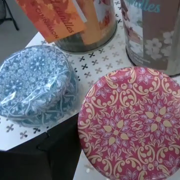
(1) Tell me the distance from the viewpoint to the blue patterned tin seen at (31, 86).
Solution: Around 11.7 centimetres.
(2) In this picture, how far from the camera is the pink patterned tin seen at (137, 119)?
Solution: Around 8.0 centimetres.
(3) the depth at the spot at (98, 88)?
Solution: Around 8.4 centimetres.
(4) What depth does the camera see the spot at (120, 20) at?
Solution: Around 19.2 centimetres.
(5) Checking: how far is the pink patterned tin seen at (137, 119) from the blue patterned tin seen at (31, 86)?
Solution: Around 7.6 centimetres.
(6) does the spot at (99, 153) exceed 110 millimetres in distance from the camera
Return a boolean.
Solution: False
